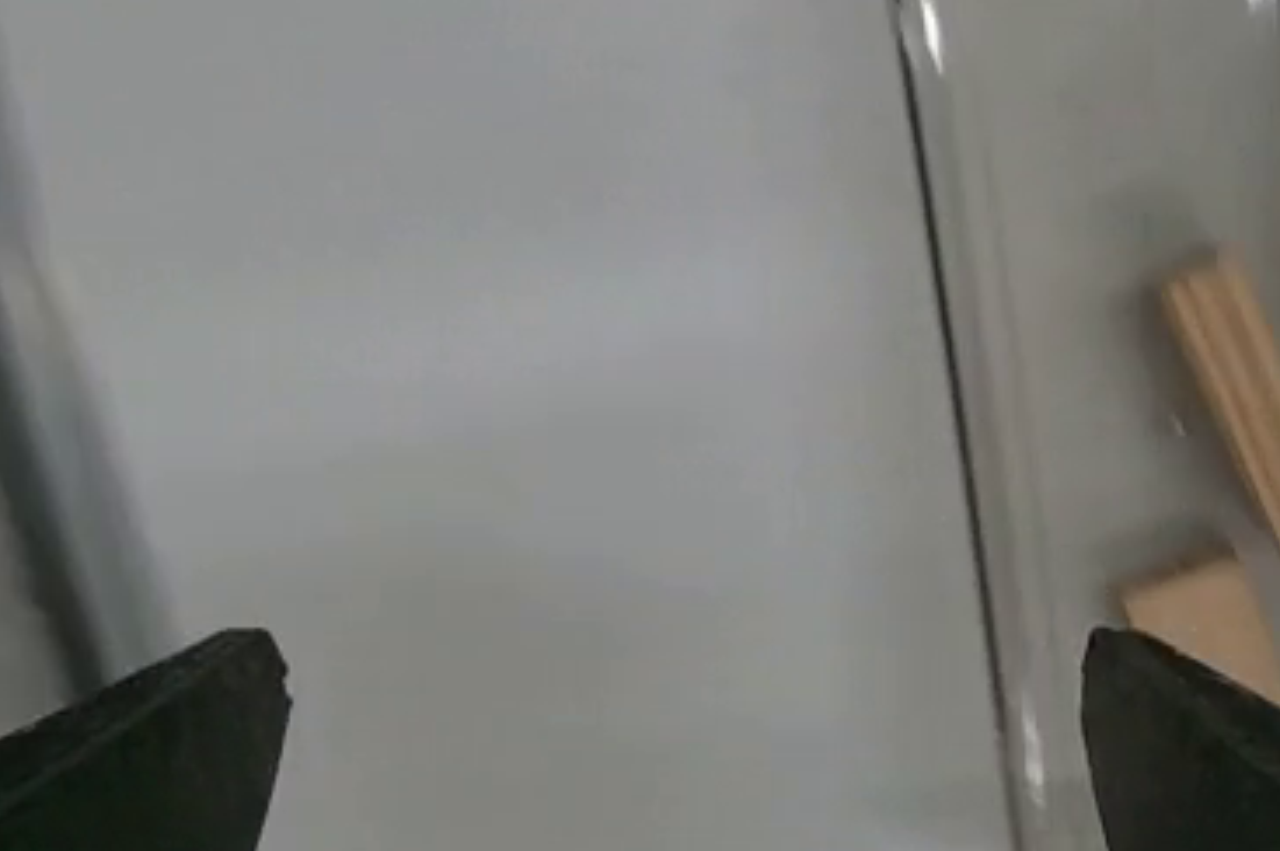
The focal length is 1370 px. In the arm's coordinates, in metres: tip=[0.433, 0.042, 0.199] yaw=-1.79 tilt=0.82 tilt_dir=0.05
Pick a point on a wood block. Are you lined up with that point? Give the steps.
Wood block: at (1215, 315)
Spot straight below the gripper: (903, 501)
Offset right in the image ~ 0.066 m
Offset up in the image ~ 0.040 m
Image right, in the arm's axes = (cos(yaw), sin(yaw)) = (cos(-1.79), sin(-1.79)) = (-0.217, -0.976)
Image up, in the arm's axes = (-sin(yaw), cos(yaw)) = (0.976, -0.217)
Move = offset right * image right + offset up * image up = 0.066 * (-0.217, -0.976) + 0.040 * (0.976, -0.217) = (0.025, -0.073) m
Target = tip + move = (0.433, 0.042) + (0.025, -0.073) = (0.458, -0.031) m
Distance to move = sqrt(0.025**2 + (-0.073)**2) = 0.077 m
Lined up (within 0.02 m)? 0.077 >= 0.02, so no
